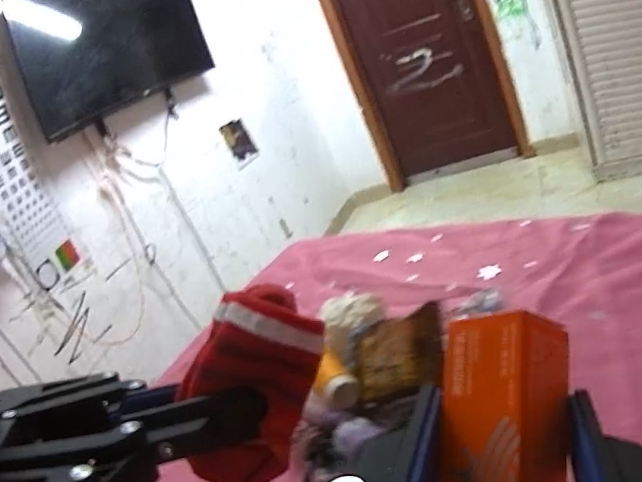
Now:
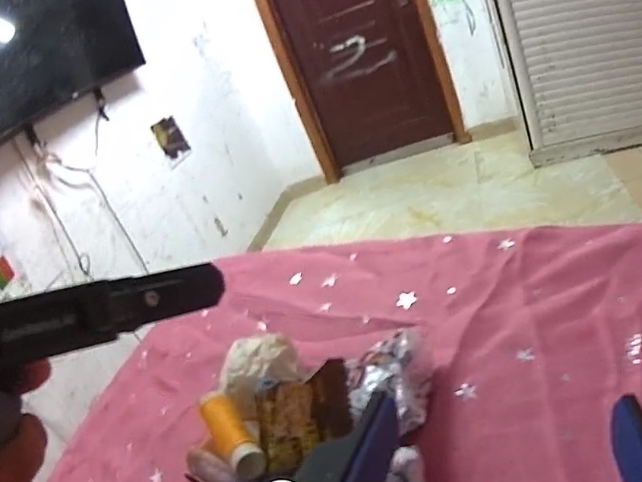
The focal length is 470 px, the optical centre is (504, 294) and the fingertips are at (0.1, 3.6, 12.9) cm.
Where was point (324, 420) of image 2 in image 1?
[424, 350]
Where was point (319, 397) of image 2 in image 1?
[420, 330]
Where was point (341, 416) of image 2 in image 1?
[438, 350]
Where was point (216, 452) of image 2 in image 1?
[309, 387]
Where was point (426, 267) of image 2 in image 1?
[506, 246]
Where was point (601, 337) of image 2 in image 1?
out of view
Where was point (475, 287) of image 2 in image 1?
[553, 261]
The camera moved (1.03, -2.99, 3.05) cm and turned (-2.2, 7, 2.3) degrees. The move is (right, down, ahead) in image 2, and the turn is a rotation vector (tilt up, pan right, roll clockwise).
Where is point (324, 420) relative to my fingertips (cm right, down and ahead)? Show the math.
In image 1: (424, 350)
Lens distortion: too large to triangulate
Depth by eye: about 16.8 cm
Right of the camera: about -7.0 cm
Down from the camera: about 4.9 cm
From the fingertips = (right, down, depth) - fingertips = (-7.0, 4.9, 16.8) - (0.1, 3.6, 12.9) = (-7.1, 1.3, 3.9) cm
Would the fingertips close on that exact spot? no
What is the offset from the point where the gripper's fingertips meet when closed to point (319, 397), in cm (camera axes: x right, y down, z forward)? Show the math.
In image 1: (420, 330)
Lens distortion: too large to triangulate
Depth by eye: about 17.2 cm
Right of the camera: about -7.3 cm
Down from the camera: about 4.1 cm
From the fingertips = (right, down, depth) - fingertips = (-7.3, 4.1, 17.2) - (0.1, 3.6, 12.9) = (-7.4, 0.5, 4.3) cm
Would the fingertips close on that exact spot? no
